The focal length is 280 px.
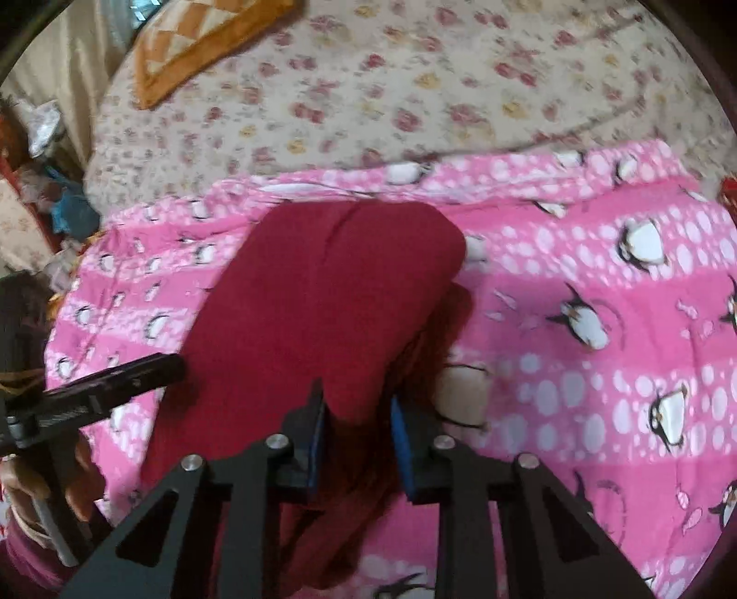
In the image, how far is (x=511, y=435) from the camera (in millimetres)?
135

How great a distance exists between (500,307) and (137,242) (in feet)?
2.339

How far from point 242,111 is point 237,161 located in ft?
0.272

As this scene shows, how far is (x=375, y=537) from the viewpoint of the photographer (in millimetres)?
125

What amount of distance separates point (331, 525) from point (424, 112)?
0.368 m

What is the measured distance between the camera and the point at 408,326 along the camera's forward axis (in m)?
0.111

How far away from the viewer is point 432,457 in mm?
70

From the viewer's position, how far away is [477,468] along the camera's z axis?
0.061 metres

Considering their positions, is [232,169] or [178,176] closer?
[232,169]

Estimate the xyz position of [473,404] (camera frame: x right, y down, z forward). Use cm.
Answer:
(7.0, 5.3, 15.2)

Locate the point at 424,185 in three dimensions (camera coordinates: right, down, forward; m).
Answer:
(0.071, -0.134, 0.265)

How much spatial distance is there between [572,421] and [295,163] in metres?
0.375

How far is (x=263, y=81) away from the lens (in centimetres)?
28.8

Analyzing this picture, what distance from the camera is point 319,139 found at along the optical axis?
293 mm

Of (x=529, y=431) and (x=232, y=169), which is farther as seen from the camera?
(x=232, y=169)

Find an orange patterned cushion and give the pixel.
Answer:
(198, 41)

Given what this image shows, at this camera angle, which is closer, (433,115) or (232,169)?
(433,115)

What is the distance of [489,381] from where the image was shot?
158 mm
